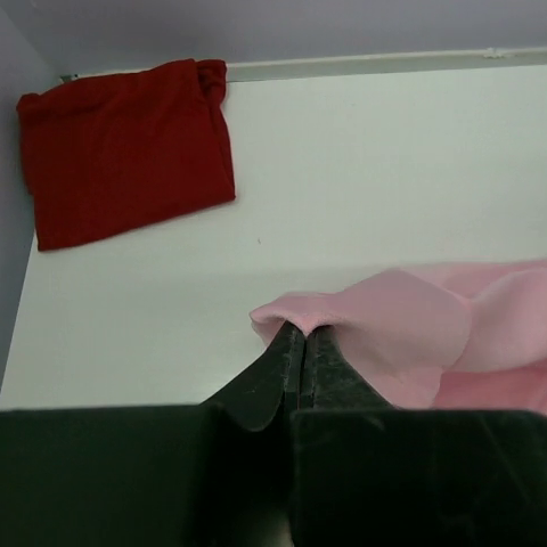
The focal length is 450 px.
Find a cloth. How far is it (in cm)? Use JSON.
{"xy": [127, 150], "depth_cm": 54.1}
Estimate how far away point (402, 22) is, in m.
0.567
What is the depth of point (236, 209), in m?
0.538
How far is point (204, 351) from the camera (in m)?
0.480
